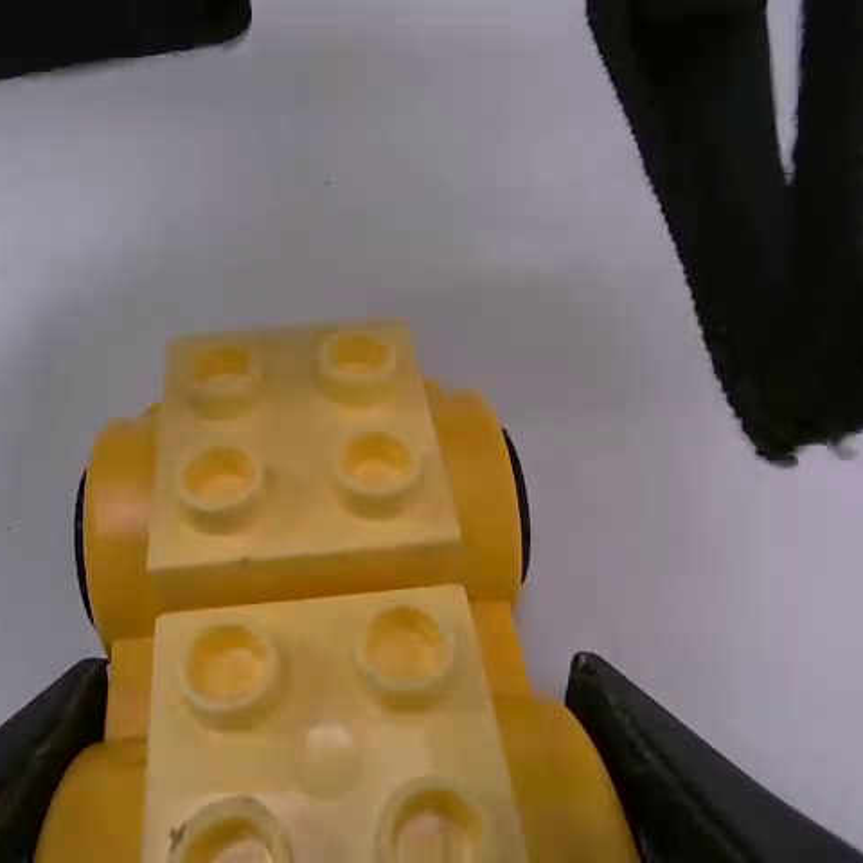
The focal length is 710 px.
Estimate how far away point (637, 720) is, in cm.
7.3
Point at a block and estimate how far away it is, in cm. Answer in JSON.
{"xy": [324, 729], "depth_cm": 6.8}
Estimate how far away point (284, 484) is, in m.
0.082
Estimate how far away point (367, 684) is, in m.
0.069
